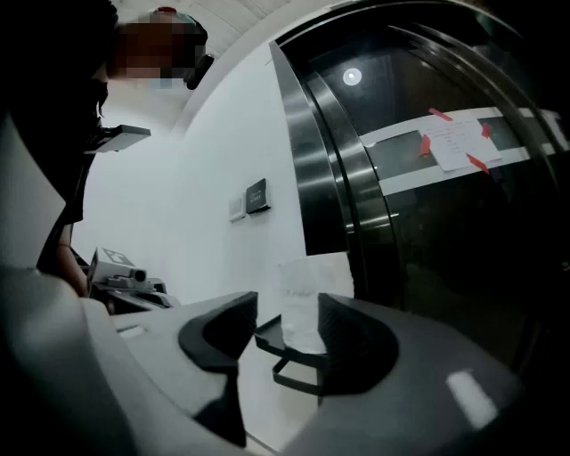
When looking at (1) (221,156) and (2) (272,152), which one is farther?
(1) (221,156)

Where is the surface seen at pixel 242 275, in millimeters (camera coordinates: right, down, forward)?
(-133, 149, 389)

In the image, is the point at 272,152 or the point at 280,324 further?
the point at 272,152

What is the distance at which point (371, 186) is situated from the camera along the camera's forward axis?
365 mm

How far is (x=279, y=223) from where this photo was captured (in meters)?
0.334

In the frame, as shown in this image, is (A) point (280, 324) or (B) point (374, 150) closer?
(A) point (280, 324)

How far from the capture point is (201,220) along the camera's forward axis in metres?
0.606

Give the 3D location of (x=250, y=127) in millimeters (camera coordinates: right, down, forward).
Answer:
(-152, -428, 493)

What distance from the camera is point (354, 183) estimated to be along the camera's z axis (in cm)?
39.4

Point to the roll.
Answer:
(307, 276)

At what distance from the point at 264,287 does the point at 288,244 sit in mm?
133

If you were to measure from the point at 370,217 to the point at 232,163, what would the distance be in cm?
55.2

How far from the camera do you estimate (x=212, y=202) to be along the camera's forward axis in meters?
0.561

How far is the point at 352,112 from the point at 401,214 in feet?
1.495

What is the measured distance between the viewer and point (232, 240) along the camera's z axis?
44.0 cm

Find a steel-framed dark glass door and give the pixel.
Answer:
[428, 223]

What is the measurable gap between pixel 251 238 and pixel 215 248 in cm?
21.5

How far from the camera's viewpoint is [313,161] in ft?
0.810

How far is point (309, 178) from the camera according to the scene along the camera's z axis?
0.247 m
